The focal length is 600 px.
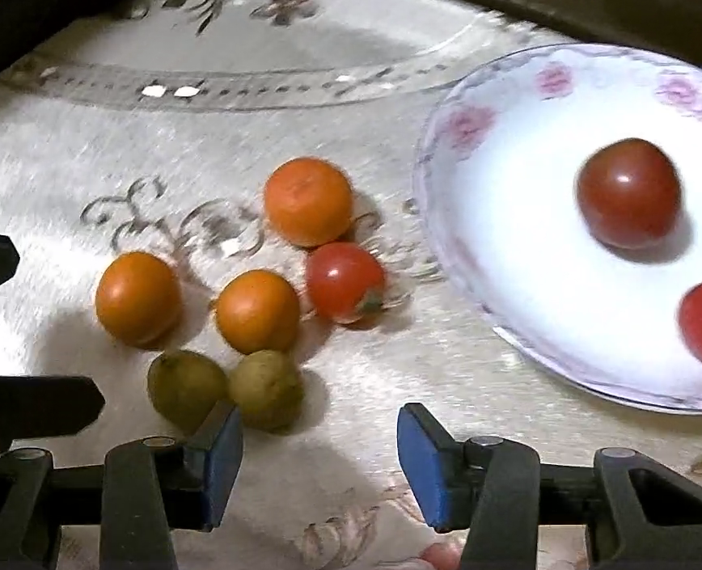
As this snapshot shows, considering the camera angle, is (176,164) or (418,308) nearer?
(418,308)

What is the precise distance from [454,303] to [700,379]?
95 mm

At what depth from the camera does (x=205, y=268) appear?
23.7cm

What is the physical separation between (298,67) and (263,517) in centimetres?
22.9

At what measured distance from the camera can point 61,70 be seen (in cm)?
32.4

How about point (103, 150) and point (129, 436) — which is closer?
point (129, 436)

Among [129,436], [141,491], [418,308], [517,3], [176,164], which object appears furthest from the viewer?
[517,3]

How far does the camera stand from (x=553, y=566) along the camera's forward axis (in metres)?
0.157

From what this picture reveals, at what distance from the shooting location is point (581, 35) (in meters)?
0.294

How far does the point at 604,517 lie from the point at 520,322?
4.82 inches

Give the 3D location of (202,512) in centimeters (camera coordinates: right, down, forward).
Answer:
(-2.5, 3.9, 9.4)

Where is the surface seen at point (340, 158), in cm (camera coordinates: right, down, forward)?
(-0.5, -5.7, 26.7)

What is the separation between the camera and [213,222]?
0.821 ft

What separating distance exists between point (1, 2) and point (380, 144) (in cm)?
27.7

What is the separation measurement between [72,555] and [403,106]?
240 mm

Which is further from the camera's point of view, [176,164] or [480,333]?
[176,164]

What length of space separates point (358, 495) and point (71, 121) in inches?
9.72

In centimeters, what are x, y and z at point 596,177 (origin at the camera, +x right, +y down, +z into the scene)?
(8.9, -3.8, 20.1)

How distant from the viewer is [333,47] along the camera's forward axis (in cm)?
31.5

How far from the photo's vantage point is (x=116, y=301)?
0.665 feet

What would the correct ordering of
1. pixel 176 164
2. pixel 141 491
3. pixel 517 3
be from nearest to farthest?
pixel 141 491
pixel 176 164
pixel 517 3

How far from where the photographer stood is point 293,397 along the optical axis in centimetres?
19.0

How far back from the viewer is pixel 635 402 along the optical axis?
0.519ft
